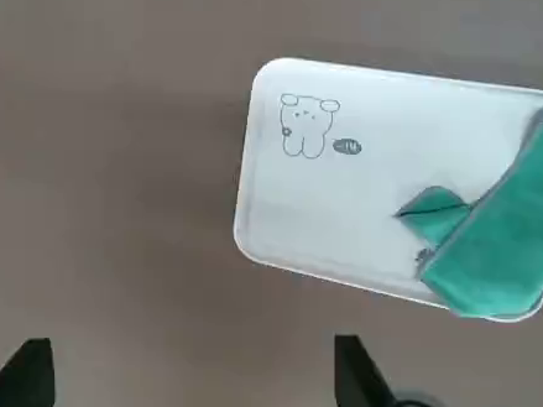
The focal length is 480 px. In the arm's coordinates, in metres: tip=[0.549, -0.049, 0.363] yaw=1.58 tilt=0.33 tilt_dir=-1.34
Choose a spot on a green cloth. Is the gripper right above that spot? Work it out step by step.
Green cloth: at (501, 249)
Spot straight below the gripper: (327, 161)
Gap right in the picture: about 0.160 m
Gap up in the picture: about -0.067 m
Picture right, in the arm's axes = (cos(yaw), sin(yaw)) = (cos(1.58), sin(1.58)) = (-0.009, 1.000)
Picture up, in the arm's axes = (-sin(yaw), cos(yaw)) = (-1.000, -0.009)
Move = gap right * picture right + gap up * picture up = 0.160 * (-0.009, 1.000) + (-0.067) * (-1.000, -0.009) = (0.066, 0.161) m
Goal = tip + move = (0.549, -0.049) + (0.066, 0.161) = (0.615, 0.112) m
Length of the move = sqrt(0.066^2 + 0.161^2) = 0.174 m
Lined up (within 0.02 m)? 0.174 >= 0.02, so no
